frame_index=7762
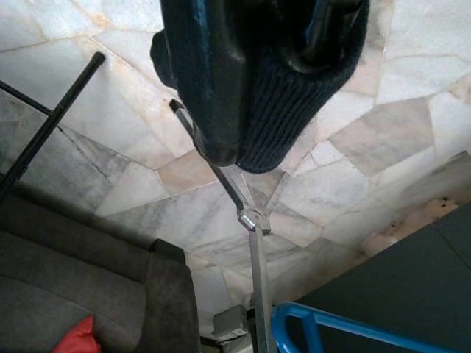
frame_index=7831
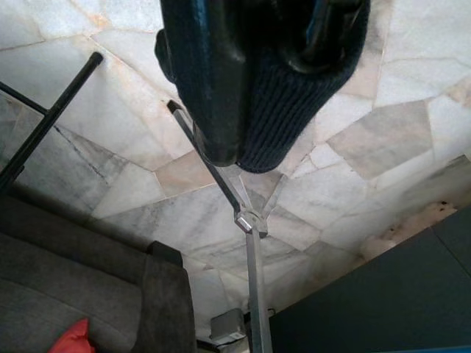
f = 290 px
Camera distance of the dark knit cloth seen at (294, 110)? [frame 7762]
6.6 cm
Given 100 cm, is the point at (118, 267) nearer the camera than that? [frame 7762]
Yes
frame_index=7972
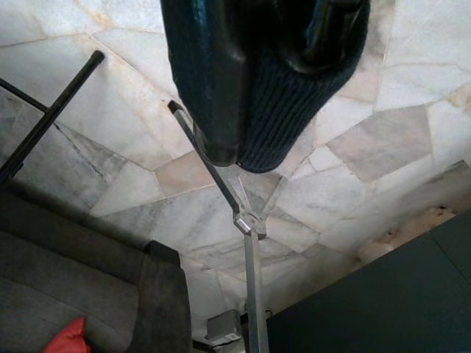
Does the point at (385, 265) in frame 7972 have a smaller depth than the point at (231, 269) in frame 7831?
Yes
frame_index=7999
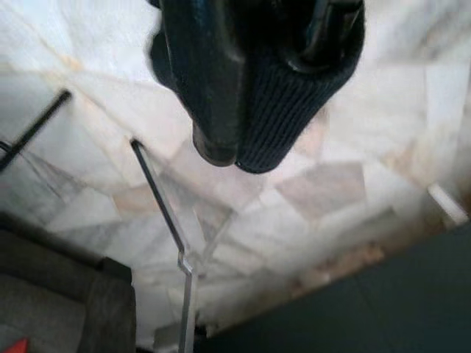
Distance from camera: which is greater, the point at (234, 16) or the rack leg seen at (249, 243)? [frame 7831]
The rack leg seen at (249, 243)
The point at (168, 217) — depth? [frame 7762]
101.0 cm
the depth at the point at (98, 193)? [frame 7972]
90.7 cm
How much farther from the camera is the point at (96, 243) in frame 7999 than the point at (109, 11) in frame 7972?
43.4 cm
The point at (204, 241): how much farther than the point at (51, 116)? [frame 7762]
53.9 cm
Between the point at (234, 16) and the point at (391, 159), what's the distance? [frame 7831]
100.6 cm
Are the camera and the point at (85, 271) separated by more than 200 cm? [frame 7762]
No
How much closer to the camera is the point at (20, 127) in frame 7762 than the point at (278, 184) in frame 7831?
19.7 cm
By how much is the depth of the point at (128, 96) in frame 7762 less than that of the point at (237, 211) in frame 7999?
29.3 cm
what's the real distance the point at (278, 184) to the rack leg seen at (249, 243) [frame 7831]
42.4 cm
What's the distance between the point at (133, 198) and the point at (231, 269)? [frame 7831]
53.0 cm
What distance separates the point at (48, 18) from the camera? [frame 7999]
59.9 cm
